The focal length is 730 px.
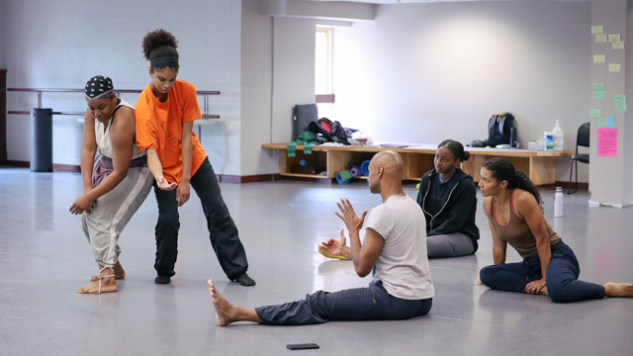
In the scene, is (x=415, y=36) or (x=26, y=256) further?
(x=415, y=36)

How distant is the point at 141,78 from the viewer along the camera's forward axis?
437 inches

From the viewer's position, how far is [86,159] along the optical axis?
420cm

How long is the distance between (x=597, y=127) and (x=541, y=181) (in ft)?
5.97

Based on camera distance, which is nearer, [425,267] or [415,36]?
[425,267]

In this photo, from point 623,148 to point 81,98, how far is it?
8169 millimetres

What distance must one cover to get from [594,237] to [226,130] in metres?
5.84

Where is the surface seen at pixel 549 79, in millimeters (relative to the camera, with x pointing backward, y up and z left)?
(-10320, 1390, -3290)

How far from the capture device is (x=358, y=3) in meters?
11.6

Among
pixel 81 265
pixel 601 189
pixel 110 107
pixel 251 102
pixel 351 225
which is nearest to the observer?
pixel 351 225

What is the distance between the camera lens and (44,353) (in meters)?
3.23

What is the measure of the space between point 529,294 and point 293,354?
175 cm

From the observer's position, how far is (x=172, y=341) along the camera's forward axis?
3402 millimetres

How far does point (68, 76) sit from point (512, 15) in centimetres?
708

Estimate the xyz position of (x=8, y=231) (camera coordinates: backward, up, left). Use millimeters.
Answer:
(-6285, -464, 2650)

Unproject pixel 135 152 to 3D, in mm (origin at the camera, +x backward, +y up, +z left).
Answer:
(-4238, 146, 1053)

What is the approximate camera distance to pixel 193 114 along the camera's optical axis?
4.35 meters

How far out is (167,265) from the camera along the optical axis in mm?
4512

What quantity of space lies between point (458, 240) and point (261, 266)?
147 cm

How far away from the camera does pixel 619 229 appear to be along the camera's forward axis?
22.1 ft

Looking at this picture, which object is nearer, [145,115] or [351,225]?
[351,225]

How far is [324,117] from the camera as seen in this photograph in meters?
12.1

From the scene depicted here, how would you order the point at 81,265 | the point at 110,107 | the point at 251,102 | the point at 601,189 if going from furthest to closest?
the point at 251,102
the point at 601,189
the point at 81,265
the point at 110,107
